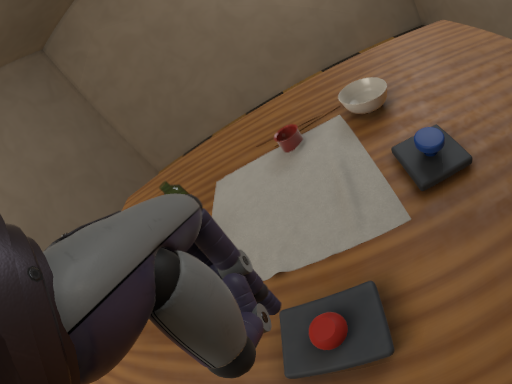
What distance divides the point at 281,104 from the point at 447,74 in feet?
2.018

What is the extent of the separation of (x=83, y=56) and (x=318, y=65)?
332.0 cm

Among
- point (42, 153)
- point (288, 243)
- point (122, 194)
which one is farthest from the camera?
point (122, 194)

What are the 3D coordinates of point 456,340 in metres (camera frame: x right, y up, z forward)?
(0.250, -0.185, 0.180)

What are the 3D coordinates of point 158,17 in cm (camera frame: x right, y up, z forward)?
(-121.2, 216.9, 223.6)

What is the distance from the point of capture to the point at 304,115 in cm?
73.3

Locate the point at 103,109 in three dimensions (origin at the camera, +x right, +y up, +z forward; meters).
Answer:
(-2.335, 1.263, 2.985)

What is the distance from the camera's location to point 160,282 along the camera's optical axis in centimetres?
7.0

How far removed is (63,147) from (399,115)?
3.286 metres

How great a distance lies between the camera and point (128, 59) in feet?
8.370

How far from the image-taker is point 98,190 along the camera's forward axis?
257.2cm

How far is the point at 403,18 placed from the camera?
2.208 meters

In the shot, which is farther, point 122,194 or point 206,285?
point 122,194

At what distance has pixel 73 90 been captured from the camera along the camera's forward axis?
8.590 ft

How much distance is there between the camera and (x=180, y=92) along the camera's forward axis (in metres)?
2.961

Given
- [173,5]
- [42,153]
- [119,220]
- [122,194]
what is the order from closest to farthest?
[119,220]
[42,153]
[173,5]
[122,194]

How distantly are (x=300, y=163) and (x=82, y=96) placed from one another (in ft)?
12.404

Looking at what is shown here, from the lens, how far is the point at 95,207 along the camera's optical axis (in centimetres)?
243.8

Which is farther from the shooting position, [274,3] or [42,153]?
[274,3]

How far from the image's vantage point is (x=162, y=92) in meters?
2.934

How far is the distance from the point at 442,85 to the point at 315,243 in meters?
0.541

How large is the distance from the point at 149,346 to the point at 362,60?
116.7cm

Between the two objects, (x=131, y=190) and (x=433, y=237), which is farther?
(x=131, y=190)
